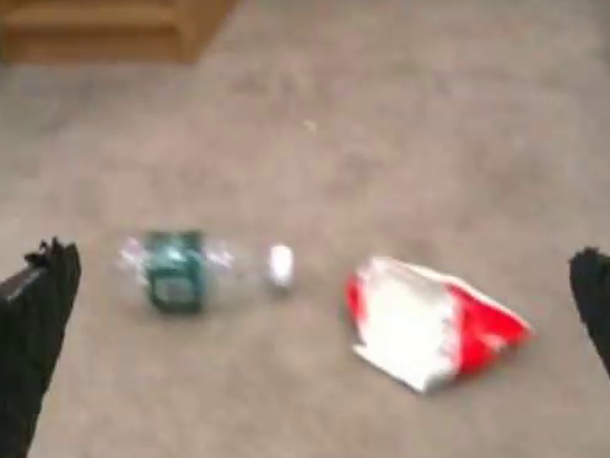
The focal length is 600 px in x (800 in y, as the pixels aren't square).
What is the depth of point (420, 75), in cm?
93.4
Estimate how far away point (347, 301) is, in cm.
61.5
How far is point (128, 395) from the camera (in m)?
0.565
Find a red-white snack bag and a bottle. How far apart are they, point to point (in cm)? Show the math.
Red-white snack bag: at (428, 329), depth ≈ 52.3 cm
Bottle: at (195, 270), depth ≈ 59.7 cm
Gap in the image plane ≈ 21.7 cm
Depth gap = 59.7 - 52.3 = 7.4 cm
Distance = √(gap in the image plane² + depth gap²) = √(21.7² + 7.4²) = 22.9 cm
